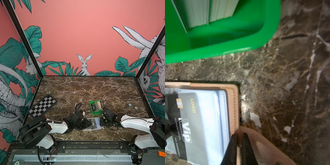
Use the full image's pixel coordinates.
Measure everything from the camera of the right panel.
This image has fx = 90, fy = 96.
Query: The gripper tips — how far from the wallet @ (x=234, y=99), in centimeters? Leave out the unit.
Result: 3.8
